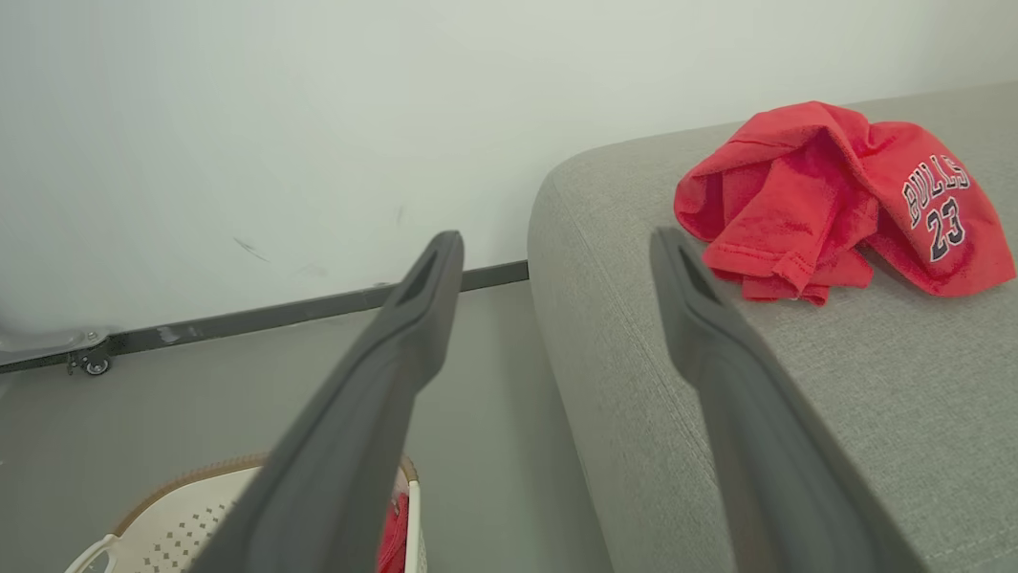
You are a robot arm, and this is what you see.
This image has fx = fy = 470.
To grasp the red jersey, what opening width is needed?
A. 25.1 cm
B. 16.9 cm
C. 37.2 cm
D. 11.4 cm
D. 11.4 cm
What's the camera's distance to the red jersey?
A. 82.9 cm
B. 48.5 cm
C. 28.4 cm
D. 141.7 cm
C. 28.4 cm
